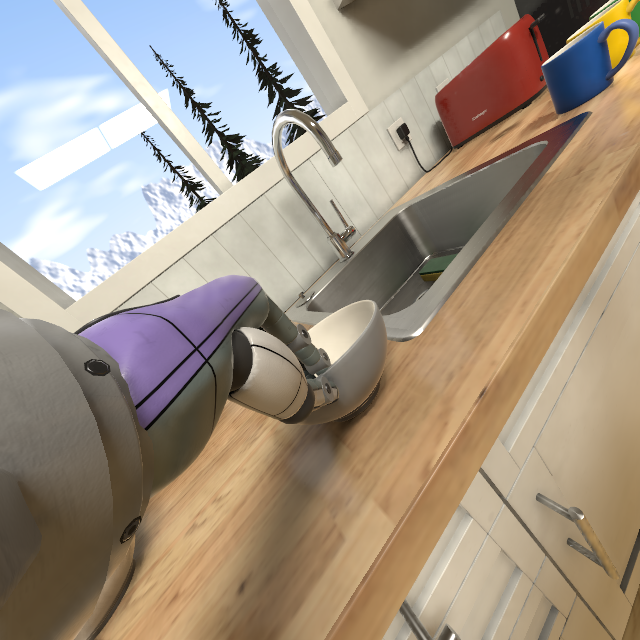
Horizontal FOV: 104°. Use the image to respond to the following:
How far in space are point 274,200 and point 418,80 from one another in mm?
765

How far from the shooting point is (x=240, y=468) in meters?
0.302

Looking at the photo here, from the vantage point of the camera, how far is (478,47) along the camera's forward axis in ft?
3.453

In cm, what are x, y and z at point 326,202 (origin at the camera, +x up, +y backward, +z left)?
(37.7, -79.7, -2.1)

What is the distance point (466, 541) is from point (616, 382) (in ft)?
1.280

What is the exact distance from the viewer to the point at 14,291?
51.0cm

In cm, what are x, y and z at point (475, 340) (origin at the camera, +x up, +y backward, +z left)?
(-1.8, -21.8, -13.6)

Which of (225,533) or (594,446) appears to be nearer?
(225,533)

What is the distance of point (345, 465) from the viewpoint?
20.8 centimetres

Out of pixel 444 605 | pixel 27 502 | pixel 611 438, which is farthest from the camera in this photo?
pixel 611 438

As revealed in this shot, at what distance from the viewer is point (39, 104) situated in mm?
1672

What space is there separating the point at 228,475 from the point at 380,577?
8.81 inches

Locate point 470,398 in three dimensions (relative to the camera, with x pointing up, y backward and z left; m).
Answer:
(-0.057, -0.182, -0.110)

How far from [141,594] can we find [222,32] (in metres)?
3.350

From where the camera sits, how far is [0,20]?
5.177 feet

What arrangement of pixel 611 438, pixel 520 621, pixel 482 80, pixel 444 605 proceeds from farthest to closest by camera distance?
pixel 482 80 > pixel 611 438 > pixel 520 621 > pixel 444 605

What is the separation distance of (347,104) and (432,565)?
1092 millimetres

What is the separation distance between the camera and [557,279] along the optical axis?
0.211 meters

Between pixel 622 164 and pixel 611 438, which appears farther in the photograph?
pixel 611 438

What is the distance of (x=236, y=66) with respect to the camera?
2.166 m

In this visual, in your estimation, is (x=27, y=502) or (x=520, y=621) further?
(x=520, y=621)

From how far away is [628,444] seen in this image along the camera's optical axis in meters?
0.443

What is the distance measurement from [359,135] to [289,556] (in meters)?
1.038
